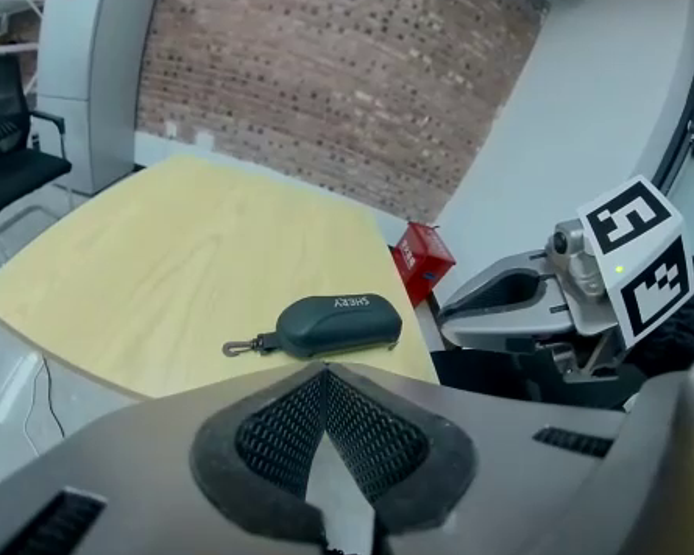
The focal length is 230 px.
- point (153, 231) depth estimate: 27.8 centimetres
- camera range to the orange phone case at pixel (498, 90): no orange phone case in this image
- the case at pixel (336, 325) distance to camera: 24.3 centimetres
